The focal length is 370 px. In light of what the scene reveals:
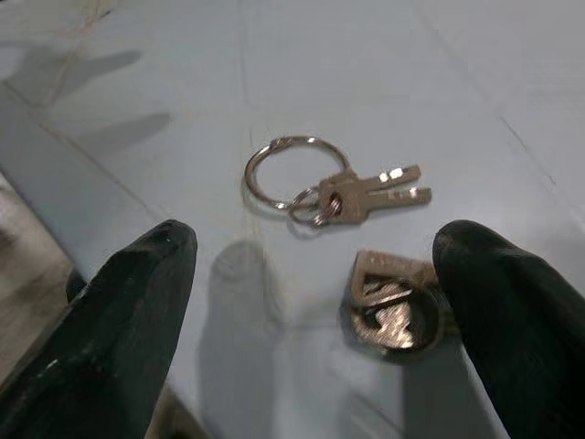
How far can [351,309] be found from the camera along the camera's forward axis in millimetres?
108

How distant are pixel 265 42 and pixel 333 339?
17.0 cm

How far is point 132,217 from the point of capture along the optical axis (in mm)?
142

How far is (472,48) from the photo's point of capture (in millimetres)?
186

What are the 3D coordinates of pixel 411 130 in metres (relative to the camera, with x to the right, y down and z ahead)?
(0.049, -0.034, 0.154)

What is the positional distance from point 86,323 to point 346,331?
0.223 feet

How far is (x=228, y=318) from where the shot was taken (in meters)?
0.111

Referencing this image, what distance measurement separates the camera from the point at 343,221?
0.127 m

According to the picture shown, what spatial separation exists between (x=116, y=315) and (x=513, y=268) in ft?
0.235

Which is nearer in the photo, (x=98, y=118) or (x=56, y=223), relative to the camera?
(x=56, y=223)

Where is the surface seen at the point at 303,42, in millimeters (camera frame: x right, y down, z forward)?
(6, -93, 206)

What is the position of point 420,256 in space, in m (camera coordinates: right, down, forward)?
(0.040, 0.013, 0.116)

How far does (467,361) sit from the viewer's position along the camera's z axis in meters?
0.095

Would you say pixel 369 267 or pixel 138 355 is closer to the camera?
pixel 138 355

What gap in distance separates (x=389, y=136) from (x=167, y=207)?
0.092 metres

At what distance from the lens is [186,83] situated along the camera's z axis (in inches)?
7.61

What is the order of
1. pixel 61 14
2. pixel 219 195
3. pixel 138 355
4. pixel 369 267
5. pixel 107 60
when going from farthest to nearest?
pixel 61 14 → pixel 107 60 → pixel 219 195 → pixel 369 267 → pixel 138 355

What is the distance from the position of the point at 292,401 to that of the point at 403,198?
74mm

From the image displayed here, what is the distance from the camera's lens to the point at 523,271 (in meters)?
0.070

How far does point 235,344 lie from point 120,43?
0.677 ft

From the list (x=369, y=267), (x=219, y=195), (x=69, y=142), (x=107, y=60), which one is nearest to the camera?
(x=369, y=267)

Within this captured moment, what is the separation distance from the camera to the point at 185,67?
0.203 metres

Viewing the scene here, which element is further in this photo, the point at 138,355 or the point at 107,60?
the point at 107,60
